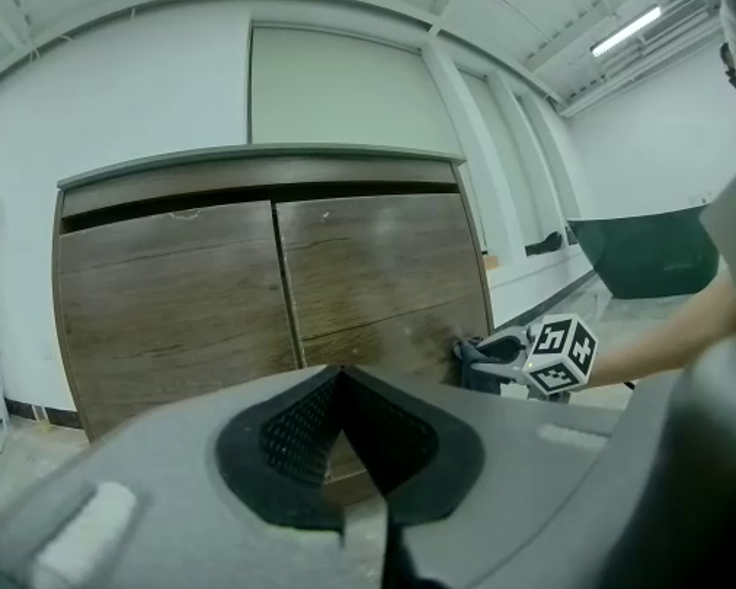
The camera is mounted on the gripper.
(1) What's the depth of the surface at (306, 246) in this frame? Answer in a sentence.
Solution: That's 292 millimeters.
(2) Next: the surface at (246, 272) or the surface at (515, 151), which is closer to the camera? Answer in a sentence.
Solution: The surface at (246, 272) is the nearer one.
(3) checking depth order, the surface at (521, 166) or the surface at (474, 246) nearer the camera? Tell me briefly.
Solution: The surface at (474, 246), I think.
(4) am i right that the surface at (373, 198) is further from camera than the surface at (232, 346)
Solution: yep
